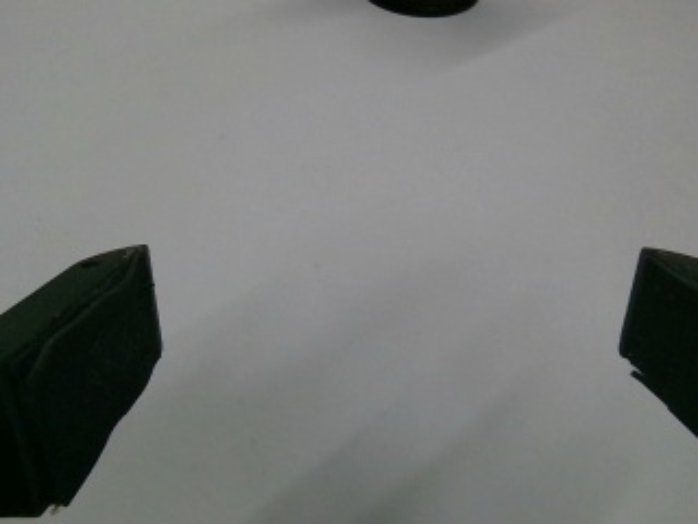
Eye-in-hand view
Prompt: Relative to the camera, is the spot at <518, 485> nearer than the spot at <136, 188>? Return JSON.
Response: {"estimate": true}

